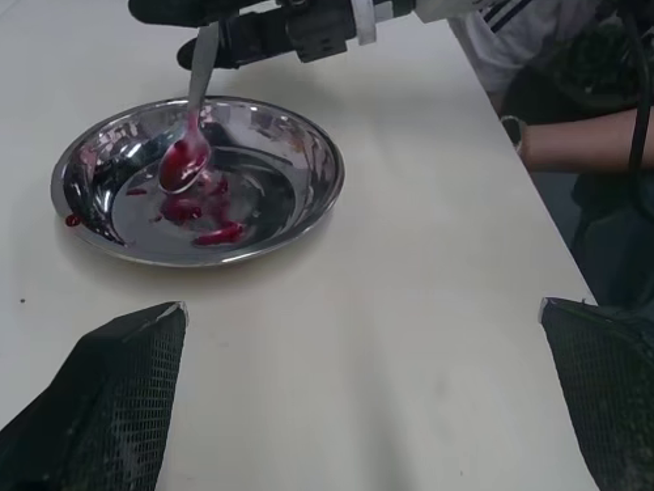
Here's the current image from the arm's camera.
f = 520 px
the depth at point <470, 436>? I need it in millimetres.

183 mm.

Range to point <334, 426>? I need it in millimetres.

183 mm.

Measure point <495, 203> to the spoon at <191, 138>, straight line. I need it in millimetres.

171 mm.

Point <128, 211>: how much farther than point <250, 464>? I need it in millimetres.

92 mm.

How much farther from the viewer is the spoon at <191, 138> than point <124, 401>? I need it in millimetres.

218 mm.

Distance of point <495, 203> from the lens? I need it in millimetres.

288 mm.

